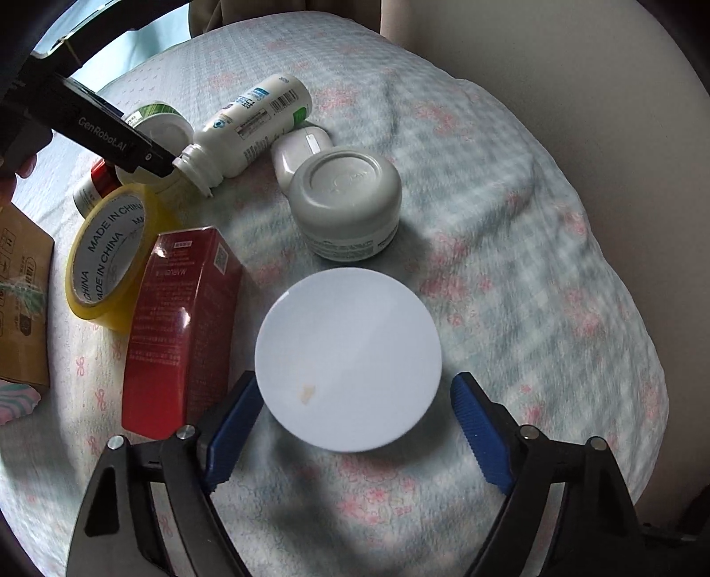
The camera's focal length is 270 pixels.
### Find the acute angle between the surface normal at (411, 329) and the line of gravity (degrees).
5°

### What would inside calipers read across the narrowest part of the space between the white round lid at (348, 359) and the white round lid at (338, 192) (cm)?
2.0 cm

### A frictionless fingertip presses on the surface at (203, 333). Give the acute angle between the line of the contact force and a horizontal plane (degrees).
7°

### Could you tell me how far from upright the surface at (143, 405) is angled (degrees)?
88°

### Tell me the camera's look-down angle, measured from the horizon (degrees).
69°

